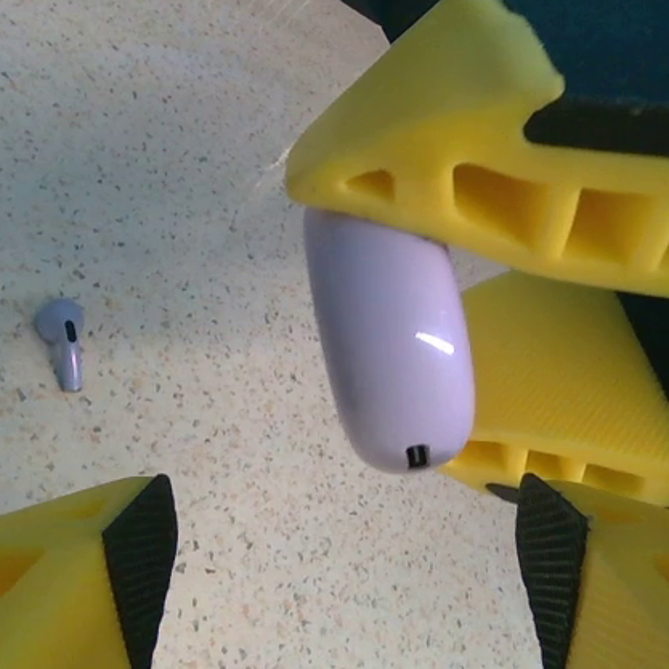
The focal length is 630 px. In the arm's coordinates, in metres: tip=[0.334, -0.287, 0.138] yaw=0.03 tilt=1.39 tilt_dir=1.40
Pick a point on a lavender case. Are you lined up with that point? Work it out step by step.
Lavender case: at (390, 340)
Spot straight below the gripper: (346, 512)
Gap right in the image ≈ -0.017 m (measured in the arm's xy plane; from this camera angle, the point appears right of the landing spot)
Gap up in the image ≈ 0.011 m
Image right, in the arm's axes = (cos(yaw), sin(yaw)) = (cos(0.03), sin(0.03)) = (1.000, 0.030)
Image up, in the arm's axes = (-sin(yaw), cos(yaw)) = (-0.030, 1.000)
Move = gap right × image right + gap up × image up = -0.017 × (1.000, 0.030) + 0.011 × (-0.030, 1.000) = (-0.017, 0.010) m
Goal = tip + move = (0.334, -0.287) + (-0.017, 0.010) = (0.317, -0.277) m
Distance to move = √((-0.017)² + 0.010²) = 0.01972 m
Lined up (within 0.02 m)? 0.01972 < 0.02, so yes
